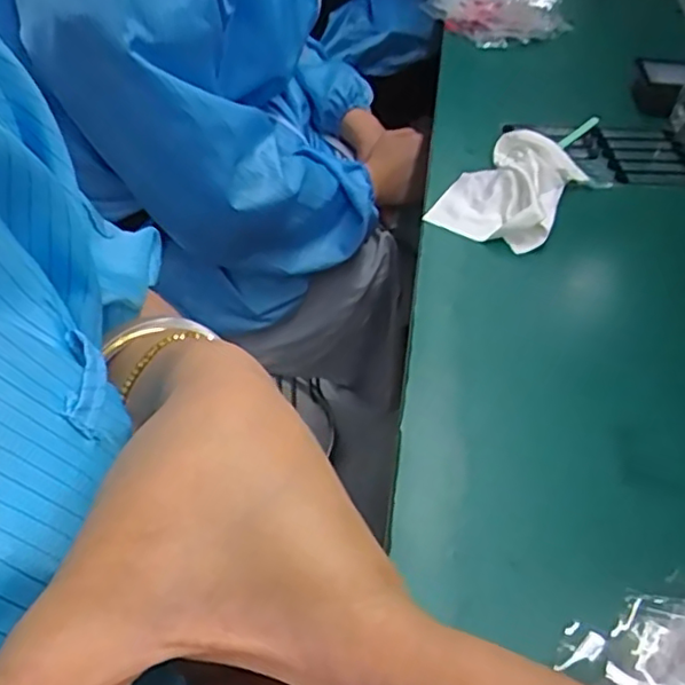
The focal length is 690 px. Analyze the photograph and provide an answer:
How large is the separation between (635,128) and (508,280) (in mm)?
229

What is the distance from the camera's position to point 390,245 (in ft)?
2.746

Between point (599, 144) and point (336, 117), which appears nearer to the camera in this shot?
point (599, 144)

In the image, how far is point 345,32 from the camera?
1.096 metres

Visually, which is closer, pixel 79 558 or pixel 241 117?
pixel 79 558

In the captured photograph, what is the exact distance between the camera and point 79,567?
4.77 inches

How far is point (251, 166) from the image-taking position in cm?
63.0

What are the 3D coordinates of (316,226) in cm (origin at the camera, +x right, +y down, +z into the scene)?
(-2.7, -12.1, 71.6)

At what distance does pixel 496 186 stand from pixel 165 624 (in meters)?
0.491

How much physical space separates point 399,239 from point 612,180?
288mm

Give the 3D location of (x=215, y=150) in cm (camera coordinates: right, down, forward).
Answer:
(-10.7, -16.2, 58.2)

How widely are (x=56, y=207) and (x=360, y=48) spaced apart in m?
0.978

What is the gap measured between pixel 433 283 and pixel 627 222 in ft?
0.561

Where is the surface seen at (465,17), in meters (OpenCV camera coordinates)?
(0.141, -0.372, 0.789)

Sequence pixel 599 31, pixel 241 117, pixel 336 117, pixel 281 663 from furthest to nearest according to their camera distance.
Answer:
pixel 336 117 → pixel 599 31 → pixel 241 117 → pixel 281 663

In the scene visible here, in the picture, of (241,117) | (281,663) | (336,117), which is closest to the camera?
(281,663)

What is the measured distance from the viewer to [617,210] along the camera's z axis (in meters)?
0.579

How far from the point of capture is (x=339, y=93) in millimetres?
832

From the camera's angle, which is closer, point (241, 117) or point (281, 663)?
point (281, 663)

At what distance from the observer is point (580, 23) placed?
79.4 centimetres

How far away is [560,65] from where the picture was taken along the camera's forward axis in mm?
731

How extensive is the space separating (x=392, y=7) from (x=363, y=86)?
0.273 meters

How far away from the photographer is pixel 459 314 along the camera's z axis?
22.13 inches
